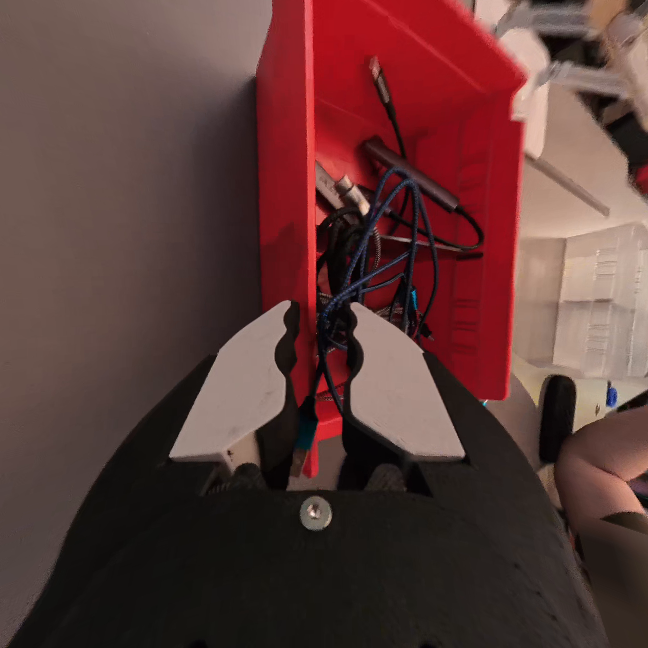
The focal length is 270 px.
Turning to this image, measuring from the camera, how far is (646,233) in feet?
1.73

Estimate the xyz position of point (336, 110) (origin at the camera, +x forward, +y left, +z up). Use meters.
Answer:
(0.243, -0.012, 0.191)

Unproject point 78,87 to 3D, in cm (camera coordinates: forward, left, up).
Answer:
(15.7, 14.2, 13.7)

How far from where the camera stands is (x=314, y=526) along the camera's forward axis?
4.9 cm

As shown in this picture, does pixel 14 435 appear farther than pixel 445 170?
No

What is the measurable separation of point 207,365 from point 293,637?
0.224 ft

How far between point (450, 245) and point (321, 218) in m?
0.12

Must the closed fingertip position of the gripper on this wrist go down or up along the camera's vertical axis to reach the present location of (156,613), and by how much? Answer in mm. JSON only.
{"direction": "down", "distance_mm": 51}

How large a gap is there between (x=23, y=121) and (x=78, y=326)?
113mm

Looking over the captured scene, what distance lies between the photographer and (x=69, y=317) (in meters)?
0.16

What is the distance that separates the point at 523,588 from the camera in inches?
1.63

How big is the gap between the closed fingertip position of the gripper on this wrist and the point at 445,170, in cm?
23.8

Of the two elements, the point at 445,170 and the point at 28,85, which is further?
the point at 445,170

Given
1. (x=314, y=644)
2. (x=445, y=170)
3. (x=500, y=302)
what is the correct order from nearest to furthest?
(x=314, y=644) → (x=500, y=302) → (x=445, y=170)

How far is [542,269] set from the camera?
0.51 metres

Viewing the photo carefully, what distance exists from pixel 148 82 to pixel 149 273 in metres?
0.12

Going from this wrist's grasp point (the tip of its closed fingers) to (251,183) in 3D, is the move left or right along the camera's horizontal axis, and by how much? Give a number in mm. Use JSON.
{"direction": "left", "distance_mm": 56}

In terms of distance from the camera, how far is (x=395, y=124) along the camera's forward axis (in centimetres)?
23.8

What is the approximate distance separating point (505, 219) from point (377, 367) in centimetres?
23.7

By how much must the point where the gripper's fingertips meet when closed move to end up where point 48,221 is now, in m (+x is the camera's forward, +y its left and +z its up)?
(0.011, 0.157, 0.049)

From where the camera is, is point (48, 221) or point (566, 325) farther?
point (566, 325)

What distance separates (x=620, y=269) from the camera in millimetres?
489

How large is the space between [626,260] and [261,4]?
0.66 m

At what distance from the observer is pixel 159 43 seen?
176 mm

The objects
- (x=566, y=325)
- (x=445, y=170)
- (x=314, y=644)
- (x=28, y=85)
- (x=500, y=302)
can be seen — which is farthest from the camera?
(x=566, y=325)

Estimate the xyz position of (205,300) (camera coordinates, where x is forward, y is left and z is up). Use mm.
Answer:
(203, 89, 18)

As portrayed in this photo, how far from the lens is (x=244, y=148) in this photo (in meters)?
0.21
